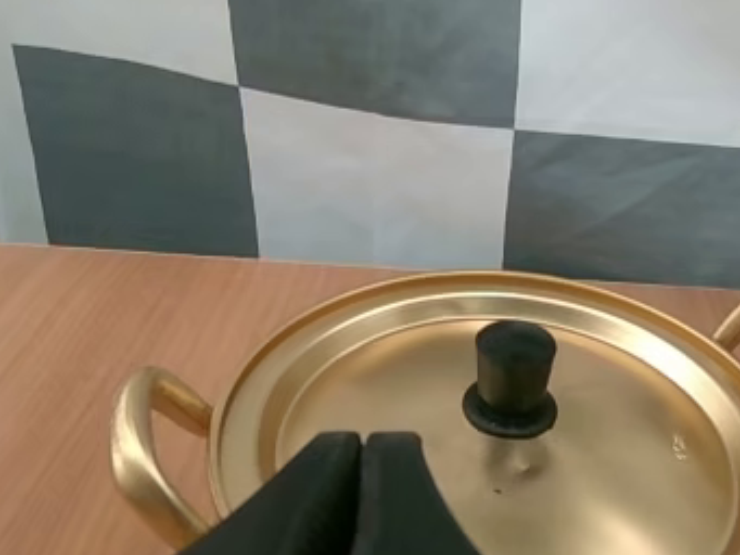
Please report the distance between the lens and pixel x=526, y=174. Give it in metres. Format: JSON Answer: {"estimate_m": 0.449}
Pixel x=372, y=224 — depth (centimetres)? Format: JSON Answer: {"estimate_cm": 49.3}
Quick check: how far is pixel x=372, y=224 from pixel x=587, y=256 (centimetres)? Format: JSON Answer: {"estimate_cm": 12.5}
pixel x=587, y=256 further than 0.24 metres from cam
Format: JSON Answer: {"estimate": true}
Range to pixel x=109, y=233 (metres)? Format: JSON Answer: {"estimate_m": 0.576}
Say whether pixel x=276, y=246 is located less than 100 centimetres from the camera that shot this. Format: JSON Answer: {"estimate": true}
